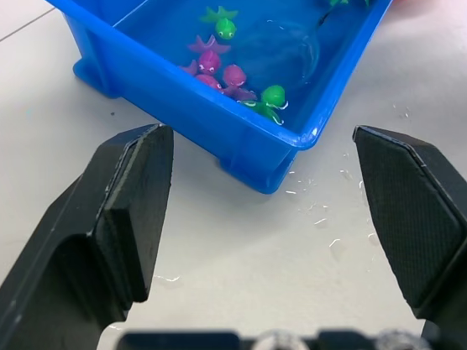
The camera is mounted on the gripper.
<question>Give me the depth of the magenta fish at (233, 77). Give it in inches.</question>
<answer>Around 10.5 inches</answer>
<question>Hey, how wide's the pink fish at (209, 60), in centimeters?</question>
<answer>Around 1.8 centimeters</answer>
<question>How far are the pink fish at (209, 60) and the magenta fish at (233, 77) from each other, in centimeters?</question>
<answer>Around 2.6 centimeters</answer>
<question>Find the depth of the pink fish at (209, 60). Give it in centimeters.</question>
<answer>Around 27.3 centimeters</answer>
